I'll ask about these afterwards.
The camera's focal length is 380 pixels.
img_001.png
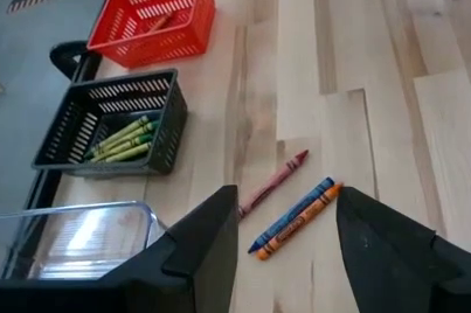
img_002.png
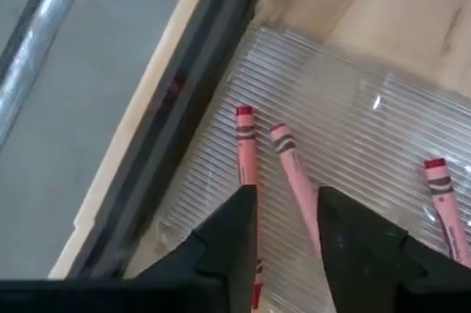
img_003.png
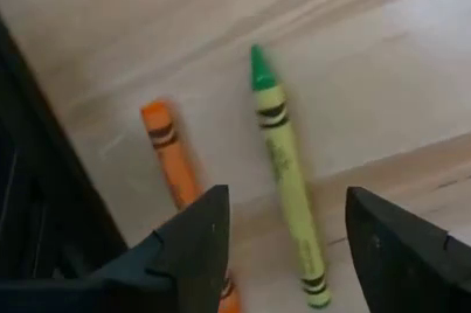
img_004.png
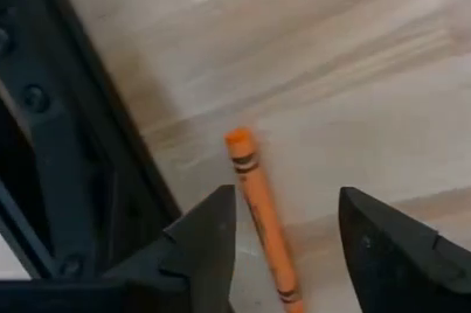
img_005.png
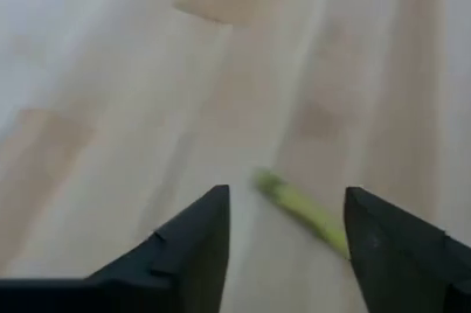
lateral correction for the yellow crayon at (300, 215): right
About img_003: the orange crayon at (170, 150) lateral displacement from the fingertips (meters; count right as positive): -0.038
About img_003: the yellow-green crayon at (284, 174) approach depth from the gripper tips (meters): 0.013
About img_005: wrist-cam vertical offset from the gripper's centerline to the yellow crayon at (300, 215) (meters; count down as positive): 0.037
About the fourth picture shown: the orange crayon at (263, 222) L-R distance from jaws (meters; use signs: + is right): -0.007
